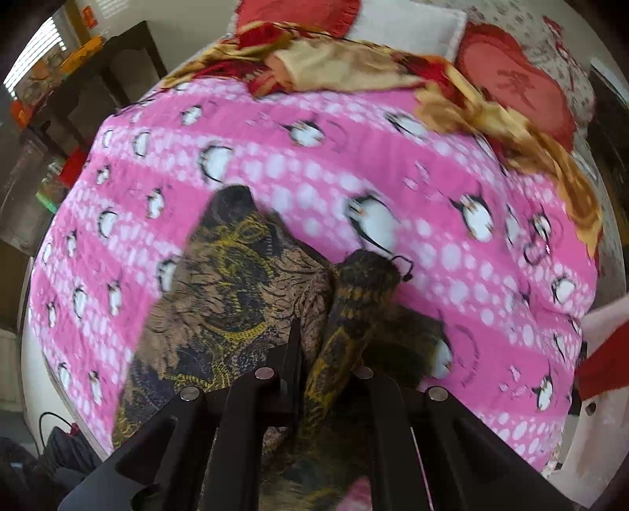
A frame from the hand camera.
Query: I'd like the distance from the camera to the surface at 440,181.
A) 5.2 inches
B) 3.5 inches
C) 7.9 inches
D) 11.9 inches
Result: C
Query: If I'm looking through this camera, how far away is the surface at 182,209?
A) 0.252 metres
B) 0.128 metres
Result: A
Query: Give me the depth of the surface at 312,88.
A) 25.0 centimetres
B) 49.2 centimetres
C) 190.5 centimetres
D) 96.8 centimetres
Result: A
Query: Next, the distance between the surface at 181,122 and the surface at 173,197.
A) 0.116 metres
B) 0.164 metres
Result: A
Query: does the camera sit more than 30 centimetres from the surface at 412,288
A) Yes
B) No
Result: B
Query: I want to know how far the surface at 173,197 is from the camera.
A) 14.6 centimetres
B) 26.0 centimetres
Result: B
